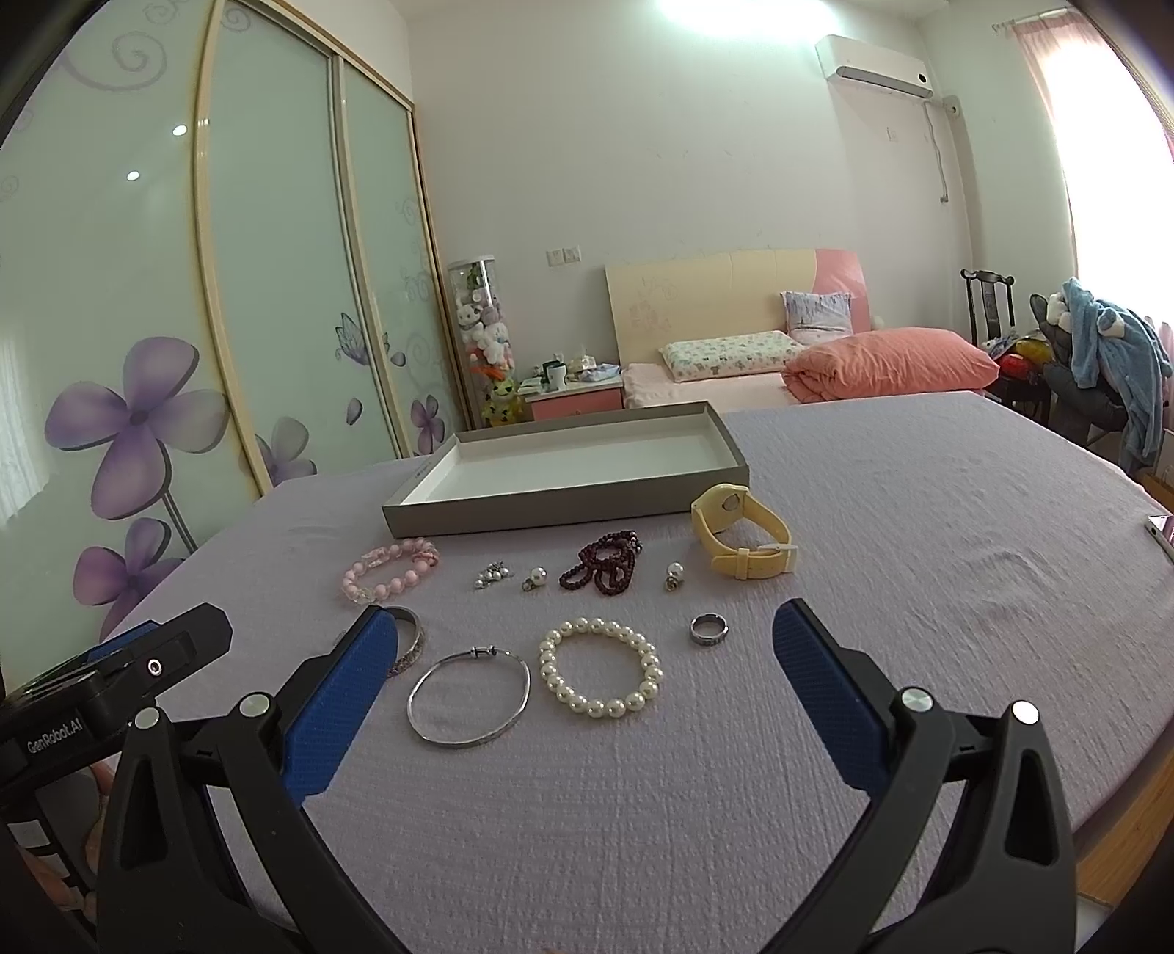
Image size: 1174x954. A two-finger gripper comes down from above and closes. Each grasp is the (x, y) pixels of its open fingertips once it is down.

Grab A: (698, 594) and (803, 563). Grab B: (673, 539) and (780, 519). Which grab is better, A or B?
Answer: B

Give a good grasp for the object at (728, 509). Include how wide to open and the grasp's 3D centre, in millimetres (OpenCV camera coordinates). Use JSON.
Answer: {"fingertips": [[689, 564], [793, 531]], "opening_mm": 82, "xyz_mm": [107, 48, 290]}

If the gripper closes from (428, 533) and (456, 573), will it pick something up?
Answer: No

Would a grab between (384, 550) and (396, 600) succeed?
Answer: Yes

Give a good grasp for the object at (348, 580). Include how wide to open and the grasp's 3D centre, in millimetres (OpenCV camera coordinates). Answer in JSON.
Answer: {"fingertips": [[392, 572], [460, 545]], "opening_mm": 64, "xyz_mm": [-132, 69, 357]}

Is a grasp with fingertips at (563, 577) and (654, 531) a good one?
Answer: Yes

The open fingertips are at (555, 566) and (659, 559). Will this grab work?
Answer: Yes

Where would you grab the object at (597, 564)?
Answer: [[568, 560], [645, 561]]

